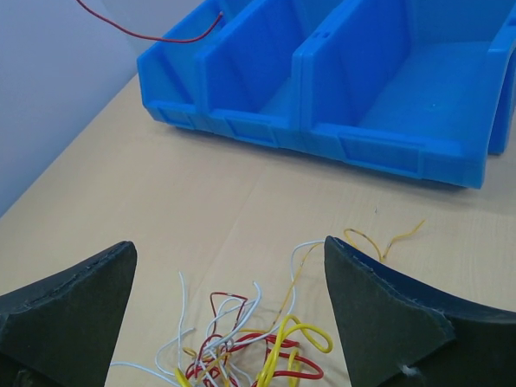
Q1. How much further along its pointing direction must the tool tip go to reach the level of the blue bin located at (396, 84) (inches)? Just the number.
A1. 10.8

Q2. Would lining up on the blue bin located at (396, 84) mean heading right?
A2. Yes.

